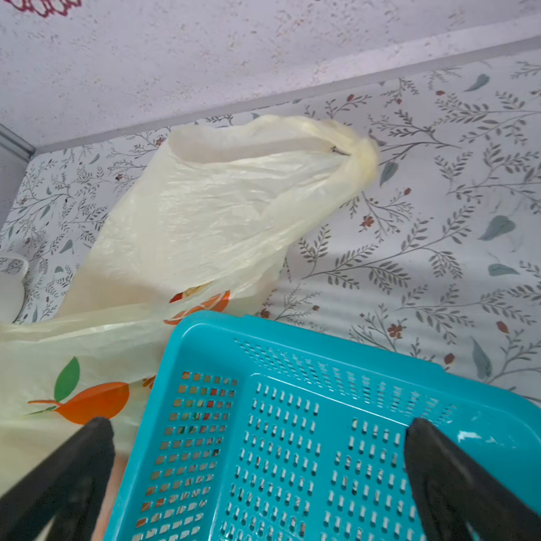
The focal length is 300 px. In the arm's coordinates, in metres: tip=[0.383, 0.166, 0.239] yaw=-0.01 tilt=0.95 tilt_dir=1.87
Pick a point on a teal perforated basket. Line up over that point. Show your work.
Teal perforated basket: pixel (280, 414)
Where the gripper would land: (350, 415)
Error right in the picture ≈ -0.069 m
Error up in the picture ≈ 0.000 m
Picture right, in the arm's axes = (cos(yaw), sin(yaw)) = (cos(-0.01), sin(-0.01)) = (1.000, -0.010)
Picture up, in the arm's axes = (-sin(yaw), cos(yaw)) = (0.010, 1.000)
Move = error right × picture right + error up × picture up = -0.069 × (1.000, -0.010) + 0.000 × (0.010, 1.000) = (-0.069, 0.001) m
Goal = tip + move = (0.383, 0.166) + (-0.069, 0.001) = (0.314, 0.167) m
Distance to move = √((-0.069)² + 0.001²) = 0.069 m
Lined up to begin with (within 0.02 m)? 0.069 ≥ 0.02, so no
